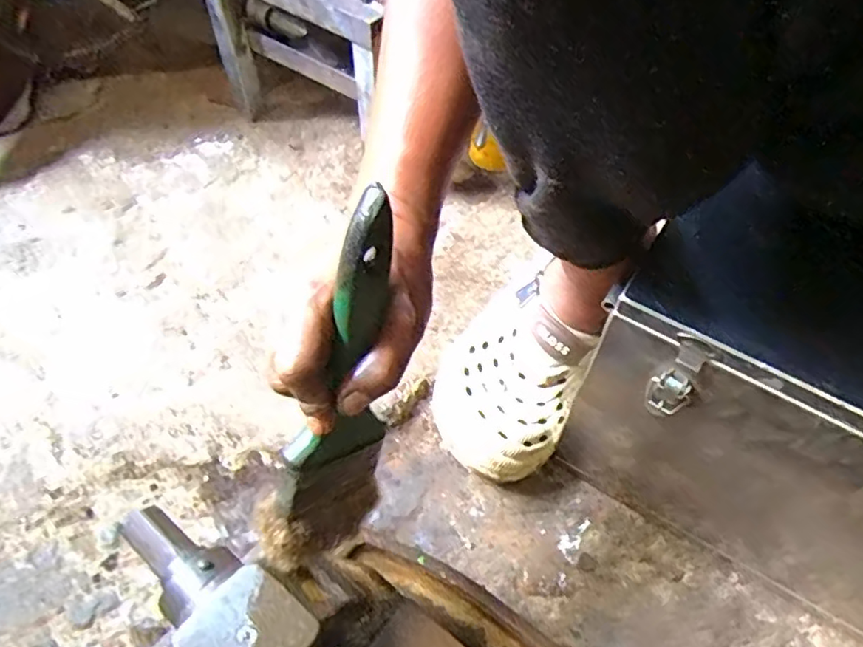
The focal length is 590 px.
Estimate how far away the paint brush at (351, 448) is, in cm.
28.9
